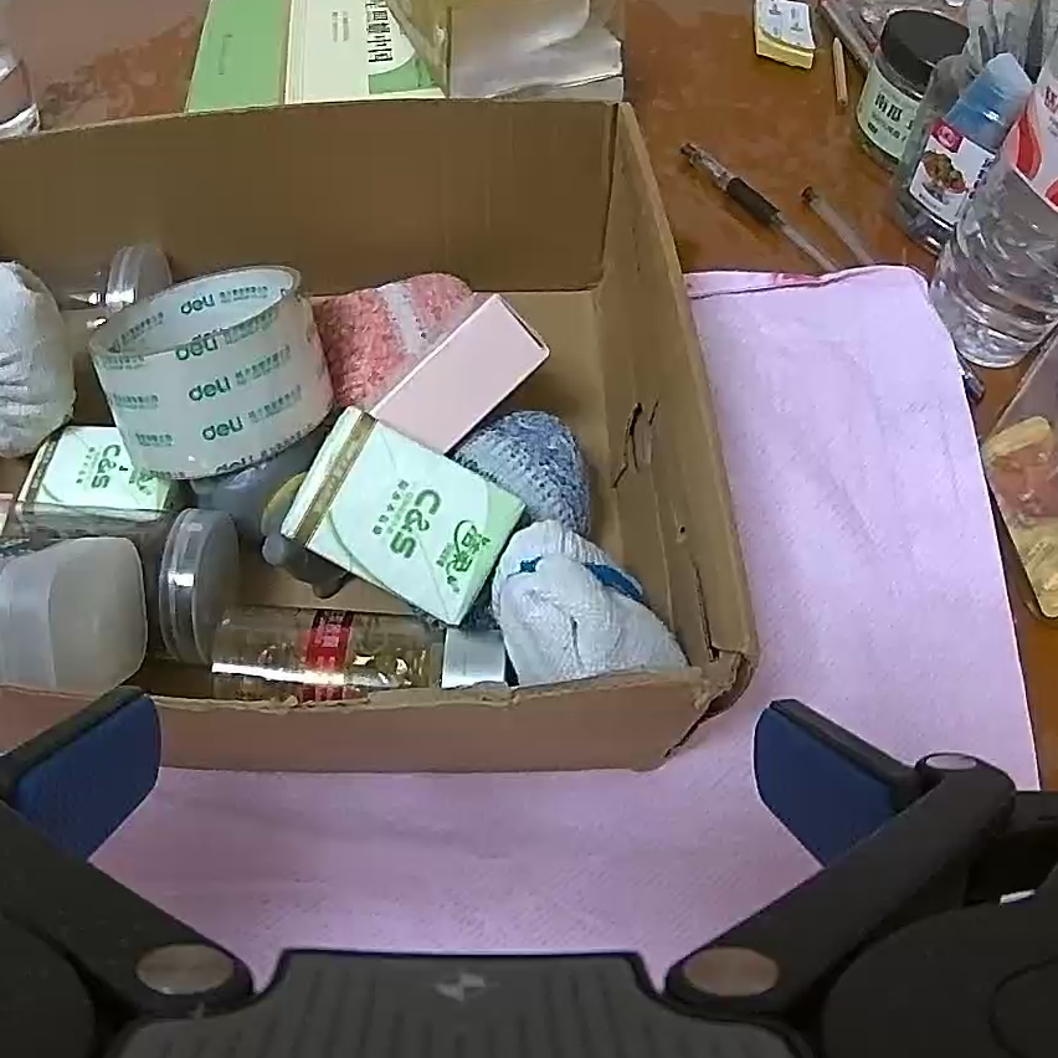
Suppose two grippers wait at opposite side edges of the image. Which one, left or right, has the shorter reach to the pink cloth at x=861, y=502?
A) left B) right

B

Which vertical edge of the picture, left or right, is nearest to the tape roll?
A) right B) left

B

